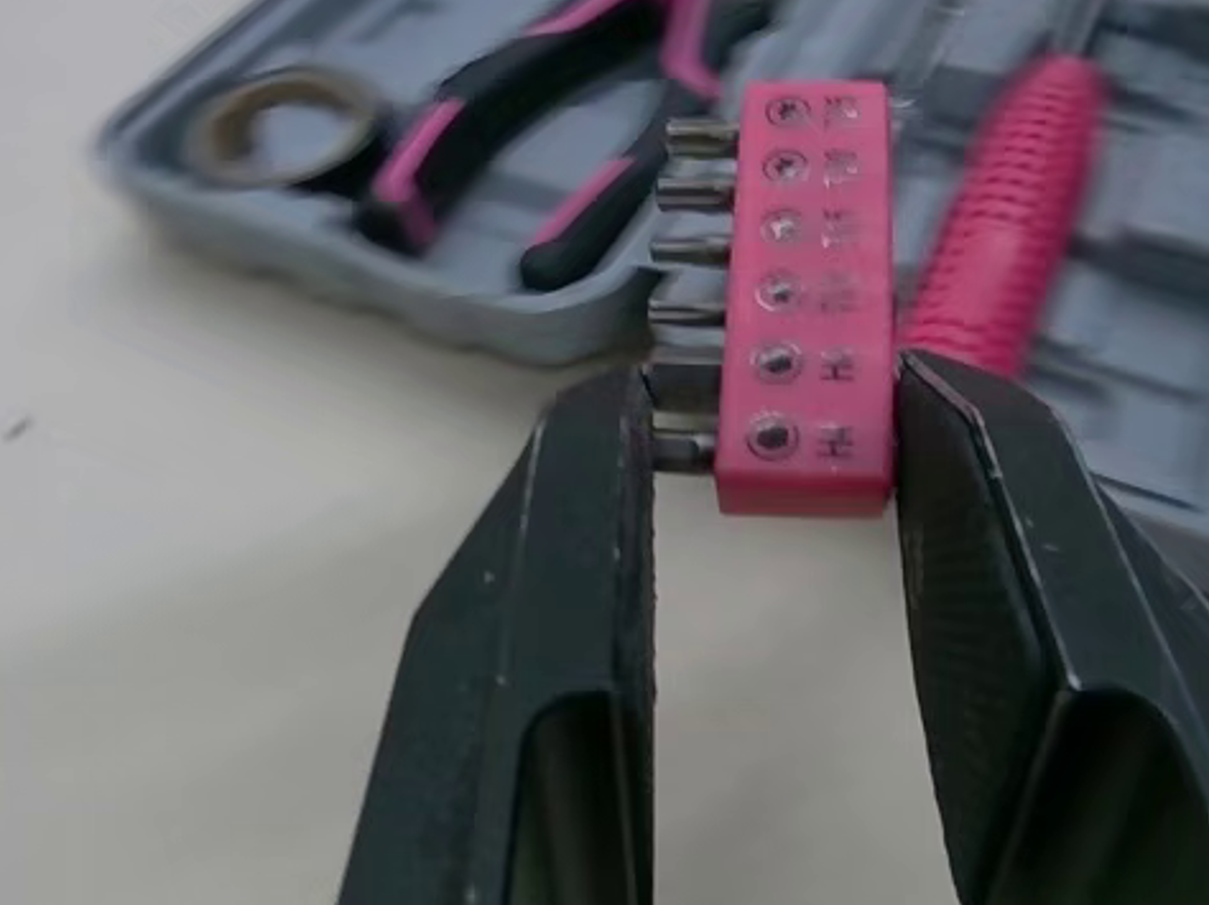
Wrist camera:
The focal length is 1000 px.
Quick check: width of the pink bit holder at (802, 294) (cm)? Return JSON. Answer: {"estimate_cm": 1.6}
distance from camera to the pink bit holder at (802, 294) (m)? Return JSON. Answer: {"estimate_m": 0.097}
